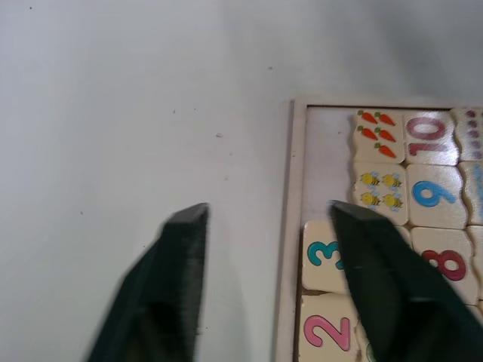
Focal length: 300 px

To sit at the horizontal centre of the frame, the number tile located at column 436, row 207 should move left.
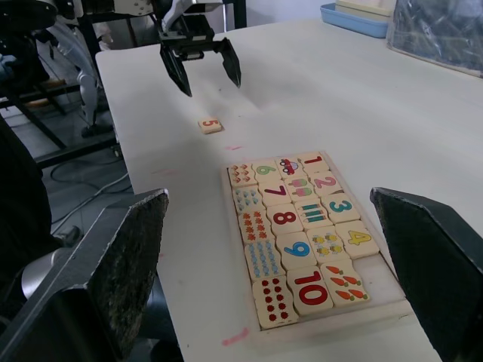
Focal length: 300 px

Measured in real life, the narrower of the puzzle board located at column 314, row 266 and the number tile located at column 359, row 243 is the number tile.
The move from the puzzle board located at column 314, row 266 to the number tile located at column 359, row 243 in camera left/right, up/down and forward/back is 0.042 m to the right, 0.015 m up and 0.014 m forward.
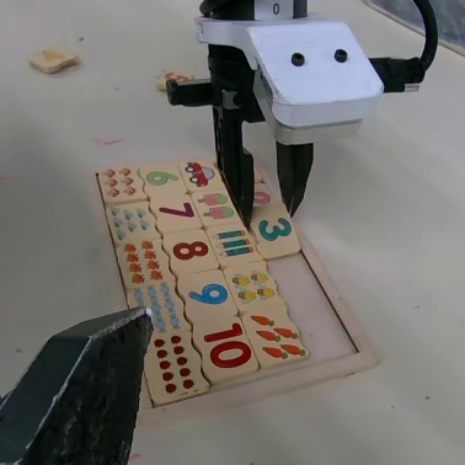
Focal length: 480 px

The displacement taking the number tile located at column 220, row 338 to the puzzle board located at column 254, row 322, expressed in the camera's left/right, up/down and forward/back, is 0.017 m to the right, 0.008 m up and 0.011 m forward.
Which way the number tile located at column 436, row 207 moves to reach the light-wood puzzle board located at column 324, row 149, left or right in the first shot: left.
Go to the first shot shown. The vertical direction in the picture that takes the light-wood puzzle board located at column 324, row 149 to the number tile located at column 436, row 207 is down.
